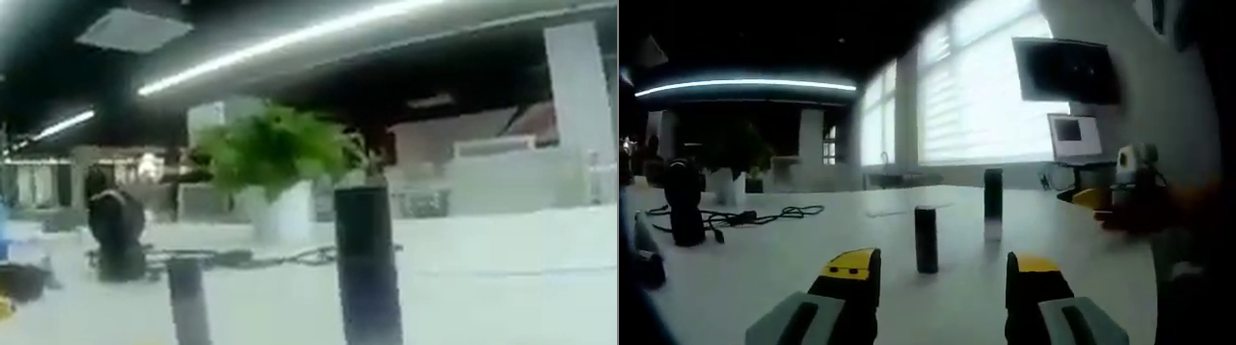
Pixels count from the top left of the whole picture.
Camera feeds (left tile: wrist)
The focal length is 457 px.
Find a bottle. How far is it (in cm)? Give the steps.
Location: (365, 294)
Edge pixels: (341, 299), (397, 292)
Span in pixels = √((397 - 341)² + (299 - 292)²) = 56 px
Physical span ≈ 2.9 cm
Distance from the camera = focal length · physical span / span in pixels = 457 · 2.9 / 56 = 23.7 cm
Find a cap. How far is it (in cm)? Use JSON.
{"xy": [188, 313], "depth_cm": 26.5}
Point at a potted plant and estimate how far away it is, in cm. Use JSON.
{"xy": [272, 154], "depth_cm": 94.2}
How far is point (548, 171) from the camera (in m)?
1.563
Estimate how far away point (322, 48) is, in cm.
447.1
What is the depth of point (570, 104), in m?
4.402
